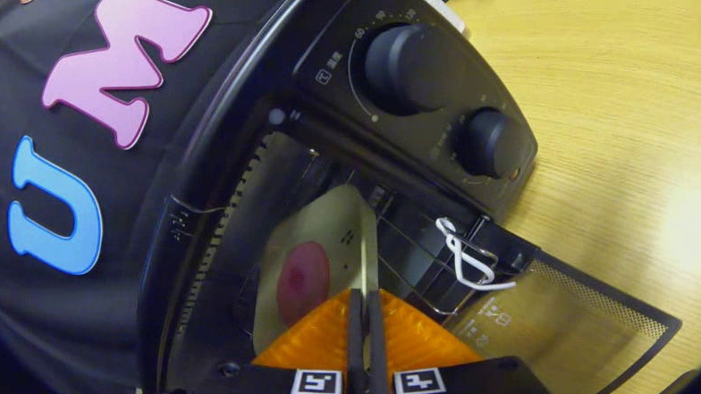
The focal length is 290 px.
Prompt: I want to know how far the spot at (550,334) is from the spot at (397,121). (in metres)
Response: 0.166 metres

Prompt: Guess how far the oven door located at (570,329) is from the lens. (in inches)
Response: 4.6 inches

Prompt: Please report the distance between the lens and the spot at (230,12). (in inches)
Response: 17.8 inches

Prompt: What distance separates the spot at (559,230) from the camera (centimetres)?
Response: 15.6 centimetres

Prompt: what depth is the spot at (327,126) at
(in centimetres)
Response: 9.3 centimetres

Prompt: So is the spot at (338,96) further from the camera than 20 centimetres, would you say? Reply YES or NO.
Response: NO

